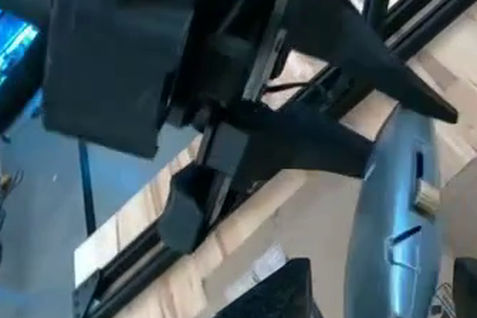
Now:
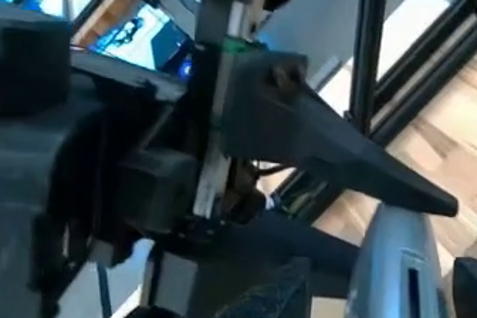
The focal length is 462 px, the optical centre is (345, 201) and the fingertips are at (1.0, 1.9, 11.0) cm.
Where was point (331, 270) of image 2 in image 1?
[351, 155]
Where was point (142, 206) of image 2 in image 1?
[216, 80]
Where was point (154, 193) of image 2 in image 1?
[226, 71]
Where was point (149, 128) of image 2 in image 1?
[225, 17]
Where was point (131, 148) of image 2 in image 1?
[211, 32]
